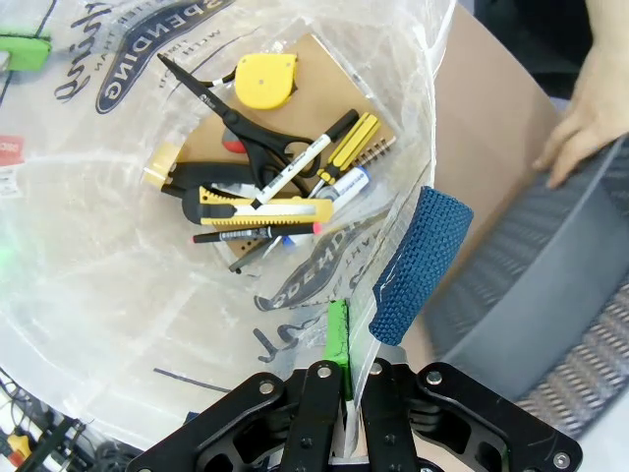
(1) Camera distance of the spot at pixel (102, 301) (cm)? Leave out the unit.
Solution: 18.2
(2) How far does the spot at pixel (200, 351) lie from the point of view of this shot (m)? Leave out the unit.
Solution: 0.171
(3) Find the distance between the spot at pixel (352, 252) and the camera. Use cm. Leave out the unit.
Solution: 20.3
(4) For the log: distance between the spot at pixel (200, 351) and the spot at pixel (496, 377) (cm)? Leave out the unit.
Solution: 39.3
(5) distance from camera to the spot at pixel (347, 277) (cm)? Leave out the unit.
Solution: 19.1
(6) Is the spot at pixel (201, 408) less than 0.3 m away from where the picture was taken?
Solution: Yes.
